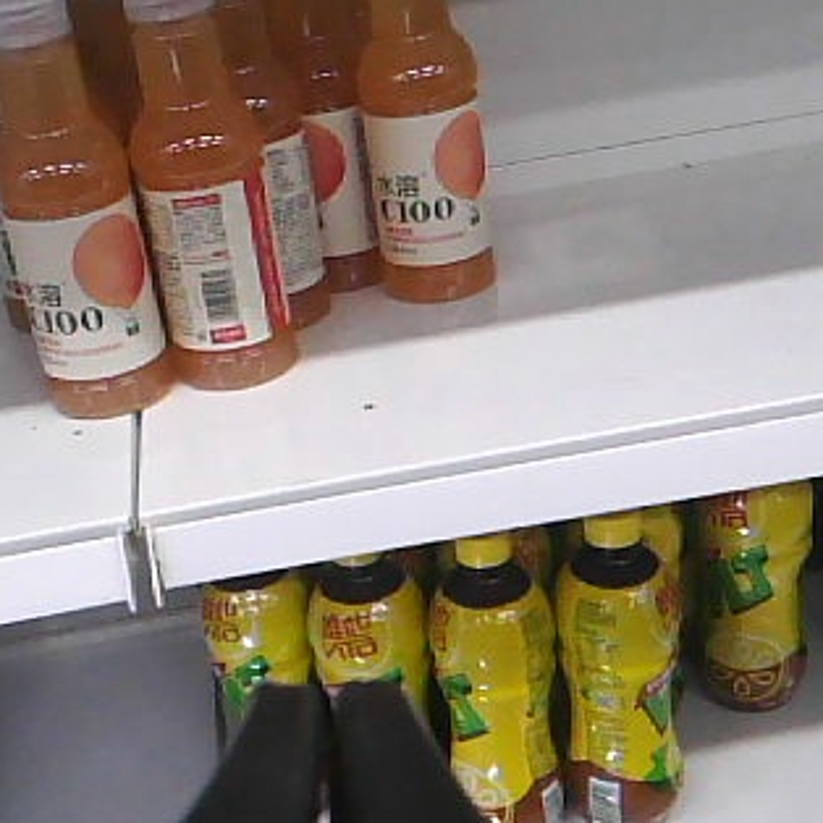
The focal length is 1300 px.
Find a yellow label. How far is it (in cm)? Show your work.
Location: (252, 627)
Endpoints: (214, 660), (307, 645)
Size in the image = √((307 − 214)² + (660 − 645)²) = 94 px
Physical size ≈ 5.4 cm
Distance from the camera = focal length × physical size / size in the image = 1300 × 5.4 / 94 = 74.7 cm
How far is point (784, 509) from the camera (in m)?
0.752
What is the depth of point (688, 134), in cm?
85.3
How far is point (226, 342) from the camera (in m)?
0.642
